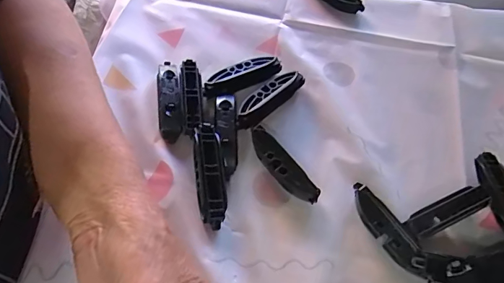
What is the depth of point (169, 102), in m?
0.346
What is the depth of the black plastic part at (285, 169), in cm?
32.5
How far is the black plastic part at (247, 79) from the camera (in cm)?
37.6
